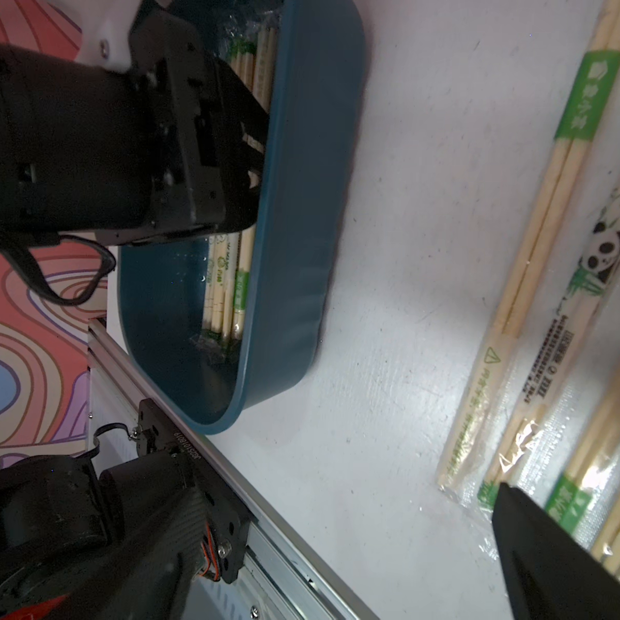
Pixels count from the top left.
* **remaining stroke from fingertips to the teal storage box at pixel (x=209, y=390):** 11.7 centimeters
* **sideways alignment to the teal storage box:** 9.7 centimeters left
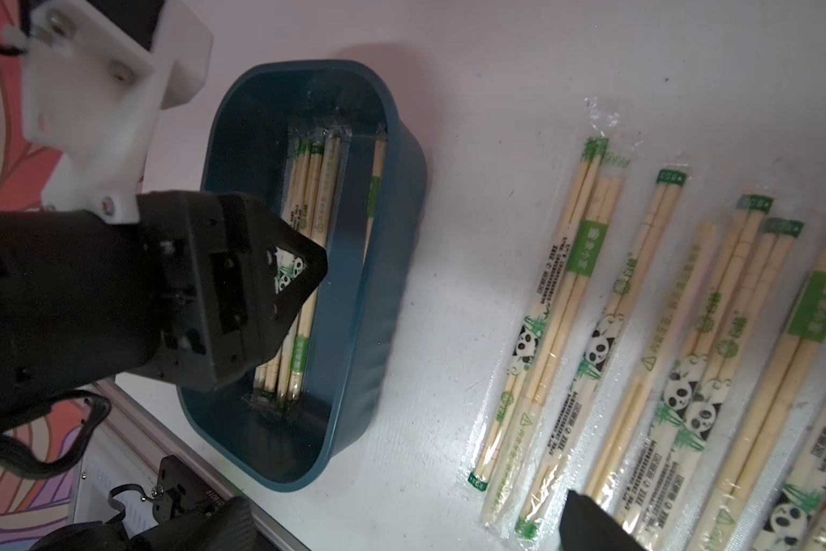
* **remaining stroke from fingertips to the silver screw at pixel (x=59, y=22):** 7.9 centimeters
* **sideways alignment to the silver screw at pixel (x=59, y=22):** 11.6 centimeters left
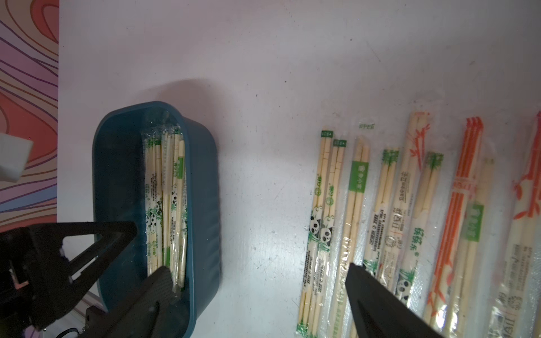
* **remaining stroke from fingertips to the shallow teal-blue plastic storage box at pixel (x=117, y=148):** 19.0 centimeters
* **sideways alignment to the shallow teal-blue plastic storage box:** 21.1 centimeters left
